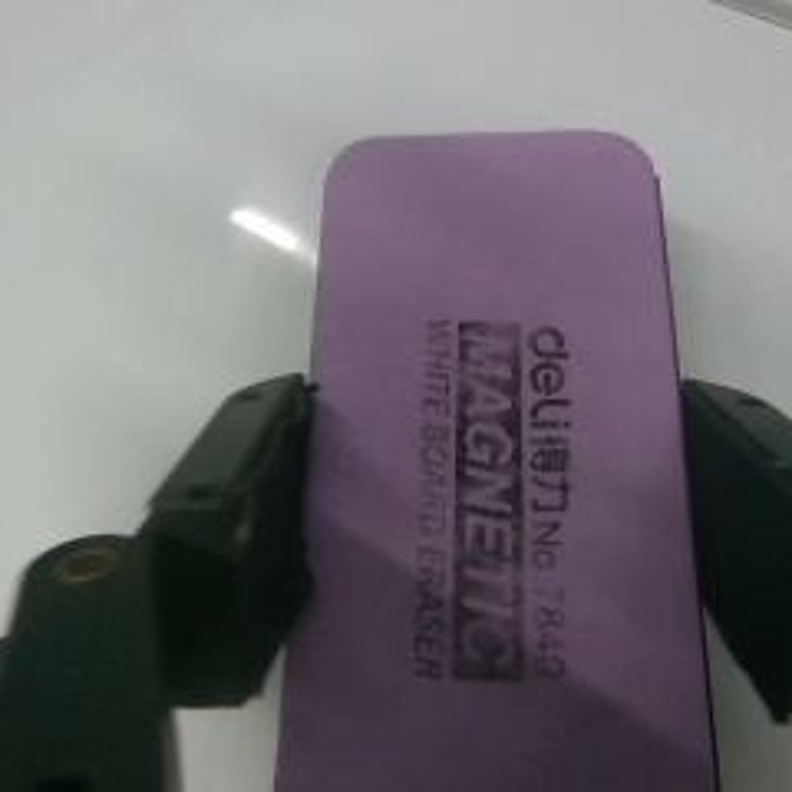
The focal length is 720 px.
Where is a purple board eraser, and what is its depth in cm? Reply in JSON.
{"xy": [499, 651], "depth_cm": 7.9}
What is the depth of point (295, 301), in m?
0.135
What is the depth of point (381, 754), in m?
0.077
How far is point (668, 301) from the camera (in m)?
0.092
